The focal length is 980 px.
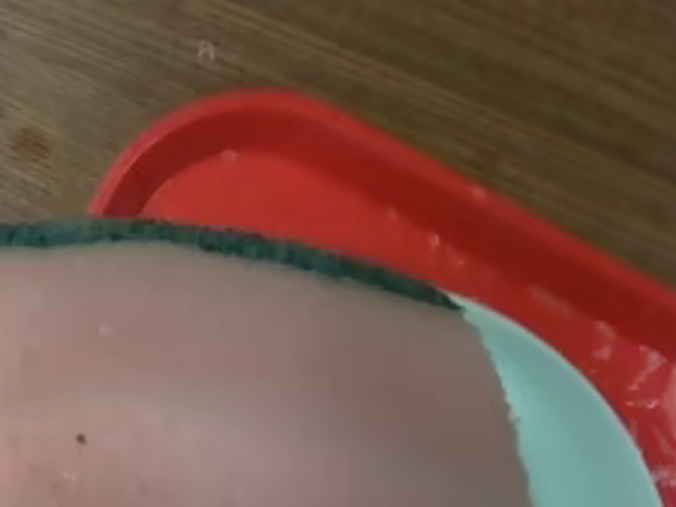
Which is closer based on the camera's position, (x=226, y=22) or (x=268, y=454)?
(x=268, y=454)

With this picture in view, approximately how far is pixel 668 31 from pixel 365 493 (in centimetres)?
26.3

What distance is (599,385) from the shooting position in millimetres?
301

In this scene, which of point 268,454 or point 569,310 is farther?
point 569,310

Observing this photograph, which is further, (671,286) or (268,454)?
(671,286)

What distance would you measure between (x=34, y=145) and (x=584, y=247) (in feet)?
0.514

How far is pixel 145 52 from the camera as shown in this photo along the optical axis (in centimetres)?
27.4

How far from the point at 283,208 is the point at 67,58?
74mm

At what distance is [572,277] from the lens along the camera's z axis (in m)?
0.293

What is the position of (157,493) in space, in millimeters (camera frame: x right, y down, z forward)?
(-15, 19, 77)

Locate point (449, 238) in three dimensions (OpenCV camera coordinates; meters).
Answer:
(0.030, -0.004, 0.289)

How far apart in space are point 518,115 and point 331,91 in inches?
2.19

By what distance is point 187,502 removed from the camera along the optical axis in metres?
0.077

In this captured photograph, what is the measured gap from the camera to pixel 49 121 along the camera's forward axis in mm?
266

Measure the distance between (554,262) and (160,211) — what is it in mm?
111

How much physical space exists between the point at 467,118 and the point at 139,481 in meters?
0.232

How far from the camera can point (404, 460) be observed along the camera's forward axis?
86mm

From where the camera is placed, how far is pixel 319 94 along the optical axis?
28.5 centimetres

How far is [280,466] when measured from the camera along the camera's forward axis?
79 millimetres

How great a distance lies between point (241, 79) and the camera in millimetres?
280

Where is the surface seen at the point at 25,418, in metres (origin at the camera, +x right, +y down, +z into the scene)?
(-0.026, 0.014, 0.078)
